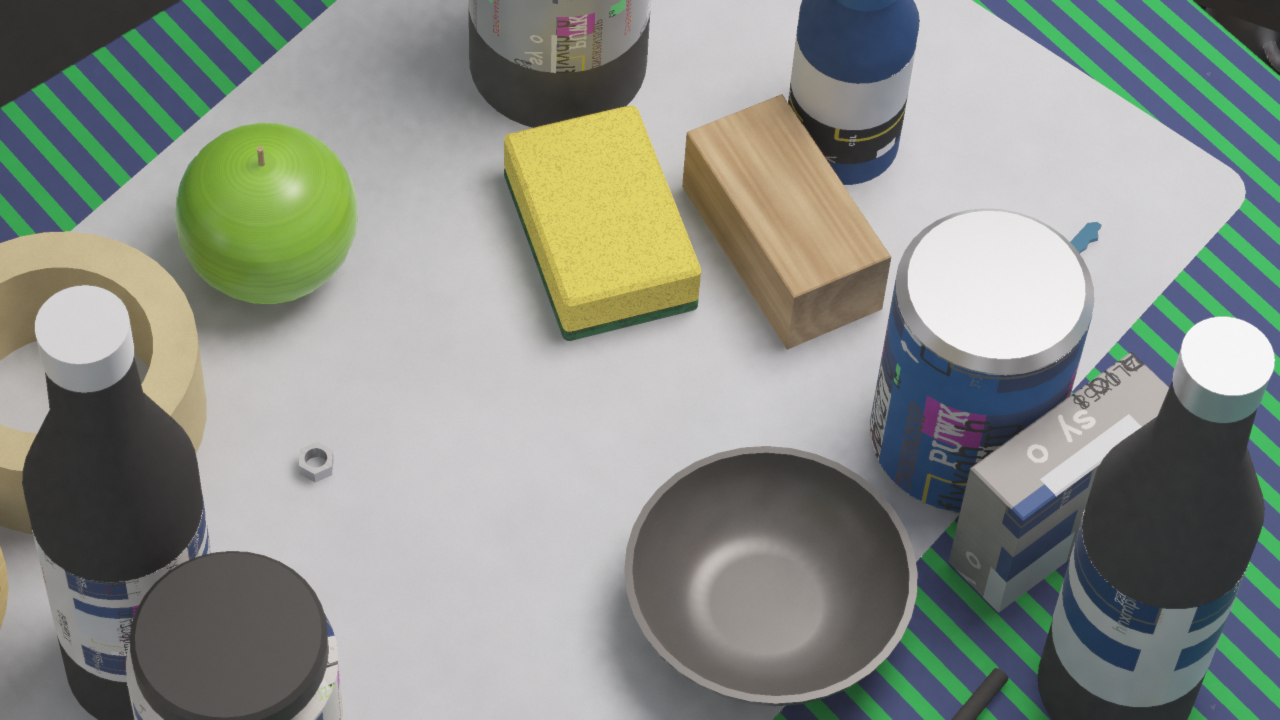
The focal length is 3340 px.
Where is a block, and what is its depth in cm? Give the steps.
Position in the image: (785, 221)
Edges: (720, 118), (851, 322)
Size in pixels = √((851 - 720)² + (322 - 118)²) = 242 px
Actual size ≈ 9.9 cm
Distance from the camera = focal length · actual size / size in pixels = 3340 · 9.9 / 242 = 136.6 cm
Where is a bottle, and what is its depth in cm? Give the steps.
Position in the image: (1163, 542)
Edges: (1087, 502), (1252, 551)
Size in pixels = √((1252 - 1087)² + (551 - 502)²) = 172 px
Actual size ≈ 5.8 cm
Distance from the camera = focal length · actual size / size in pixels = 3340 · 5.8 / 172 = 112.6 cm
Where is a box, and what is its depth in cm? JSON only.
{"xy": [1046, 483], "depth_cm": 123.4}
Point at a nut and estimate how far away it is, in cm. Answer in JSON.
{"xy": [312, 453], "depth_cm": 131.0}
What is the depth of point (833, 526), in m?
1.29
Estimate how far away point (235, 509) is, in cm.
129.9
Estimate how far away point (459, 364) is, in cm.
133.9
